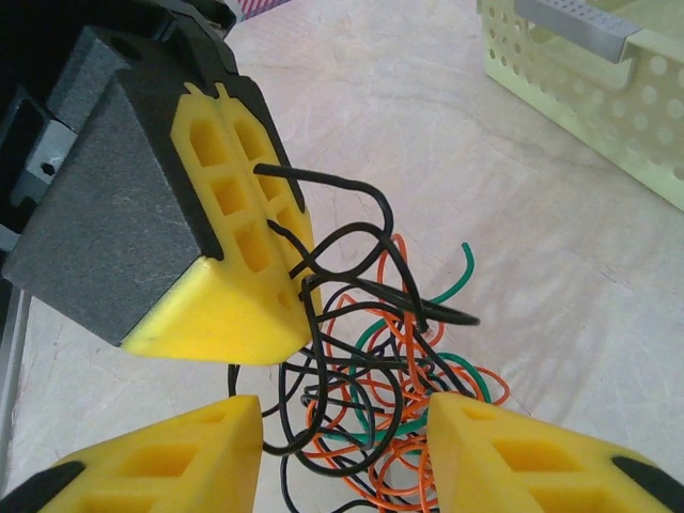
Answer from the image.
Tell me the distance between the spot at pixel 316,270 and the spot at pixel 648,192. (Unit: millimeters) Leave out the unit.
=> 225
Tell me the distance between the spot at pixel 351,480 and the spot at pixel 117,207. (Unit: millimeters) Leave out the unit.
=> 144
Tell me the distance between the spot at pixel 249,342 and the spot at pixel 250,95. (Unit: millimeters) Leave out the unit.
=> 65
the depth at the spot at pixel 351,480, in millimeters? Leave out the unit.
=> 170
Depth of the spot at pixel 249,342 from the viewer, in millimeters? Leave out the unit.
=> 94
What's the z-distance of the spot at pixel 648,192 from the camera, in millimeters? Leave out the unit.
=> 233
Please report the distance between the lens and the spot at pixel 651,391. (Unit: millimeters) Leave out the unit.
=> 175
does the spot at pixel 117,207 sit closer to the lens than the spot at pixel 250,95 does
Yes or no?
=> yes
